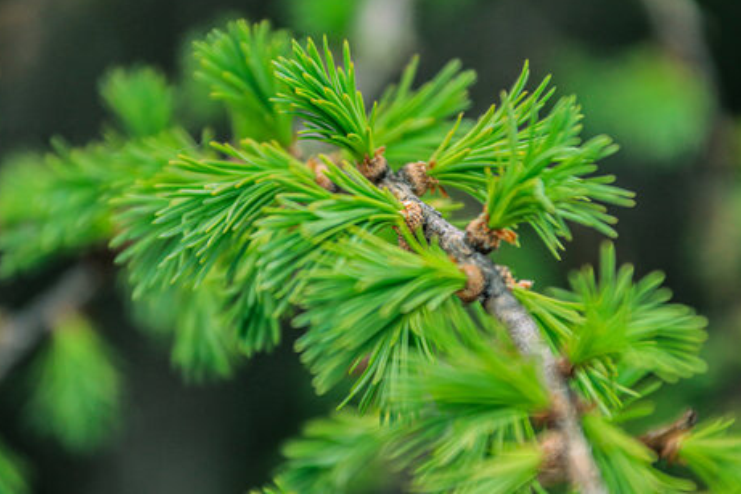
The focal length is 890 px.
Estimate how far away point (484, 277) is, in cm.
19.5
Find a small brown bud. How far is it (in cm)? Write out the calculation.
Position in the image: (553, 459)
Endpoints: (553, 432), (553, 485)
Size in pixels = 485 − 432 = 53 px
Physical size ≈ 1.1 cm
Depth = focal length × physical size ÷ size in pixels = 890 × 1.1 ÷ 53 = 18.5 cm
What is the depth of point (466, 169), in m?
0.21
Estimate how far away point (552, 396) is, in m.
0.18
